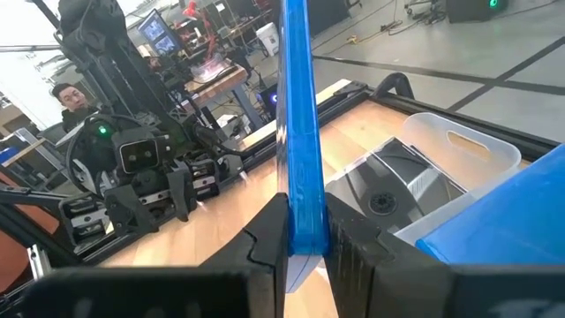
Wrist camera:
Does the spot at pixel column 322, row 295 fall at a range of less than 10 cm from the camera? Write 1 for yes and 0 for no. 0
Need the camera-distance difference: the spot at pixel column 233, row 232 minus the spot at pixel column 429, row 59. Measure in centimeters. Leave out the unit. -224.2
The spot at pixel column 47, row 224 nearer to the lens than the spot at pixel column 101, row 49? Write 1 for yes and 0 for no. 0
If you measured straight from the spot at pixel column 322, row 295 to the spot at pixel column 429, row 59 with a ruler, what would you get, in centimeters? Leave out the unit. 297.8
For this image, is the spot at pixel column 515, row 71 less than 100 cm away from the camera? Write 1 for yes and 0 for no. 0
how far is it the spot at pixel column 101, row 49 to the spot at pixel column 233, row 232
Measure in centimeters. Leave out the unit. 35.0
